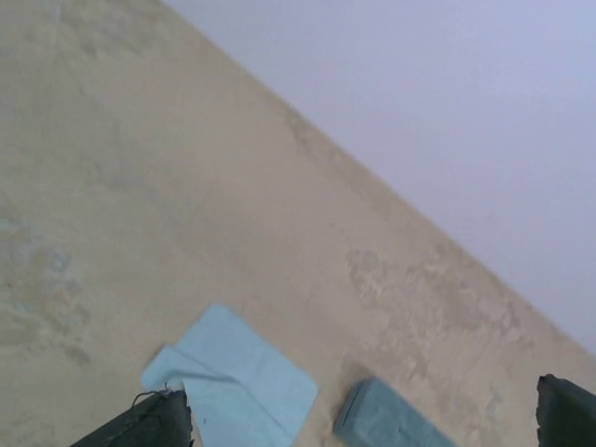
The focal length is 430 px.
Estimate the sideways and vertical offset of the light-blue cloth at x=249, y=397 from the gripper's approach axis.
In the gripper's own frame, pointing the fingers straight at the light-blue cloth at x=249, y=397 calls for a shift of 9.6 centimetres left and 20.3 centimetres down.
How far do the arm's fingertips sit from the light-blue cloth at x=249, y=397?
The fingertips are 30.9 centimetres from the light-blue cloth at x=249, y=397.
